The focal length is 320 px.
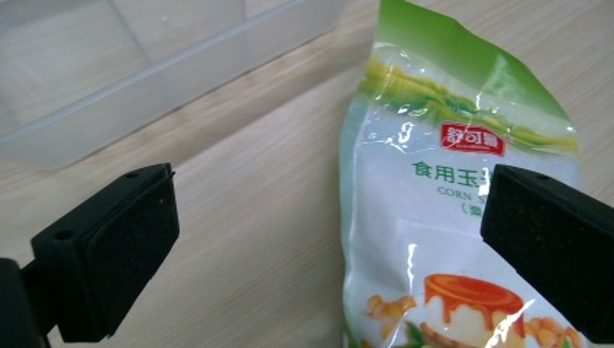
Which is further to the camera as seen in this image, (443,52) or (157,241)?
(443,52)

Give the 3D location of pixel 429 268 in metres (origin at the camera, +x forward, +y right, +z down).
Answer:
(0.145, 0.057, 0.044)

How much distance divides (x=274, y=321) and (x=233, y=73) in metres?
0.143

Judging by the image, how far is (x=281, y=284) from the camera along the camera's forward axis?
0.168 metres

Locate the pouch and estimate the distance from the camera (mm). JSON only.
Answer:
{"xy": [448, 218], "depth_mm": 156}

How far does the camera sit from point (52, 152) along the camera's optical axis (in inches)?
5.93

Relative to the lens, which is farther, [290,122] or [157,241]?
[290,122]

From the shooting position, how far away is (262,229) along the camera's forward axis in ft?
0.576

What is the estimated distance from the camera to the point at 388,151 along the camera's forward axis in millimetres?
171

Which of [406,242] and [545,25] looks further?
[545,25]

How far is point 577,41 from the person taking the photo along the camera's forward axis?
24.7cm

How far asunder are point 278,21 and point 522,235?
0.151 meters

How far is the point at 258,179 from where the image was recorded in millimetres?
184

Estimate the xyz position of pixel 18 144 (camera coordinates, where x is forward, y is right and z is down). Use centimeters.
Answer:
(13.1, -12.1, -1.3)

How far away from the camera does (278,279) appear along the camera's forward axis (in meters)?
0.169

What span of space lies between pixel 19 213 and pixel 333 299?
17.1 centimetres

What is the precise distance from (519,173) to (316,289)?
12.0 cm

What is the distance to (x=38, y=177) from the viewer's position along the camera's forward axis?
0.556 ft
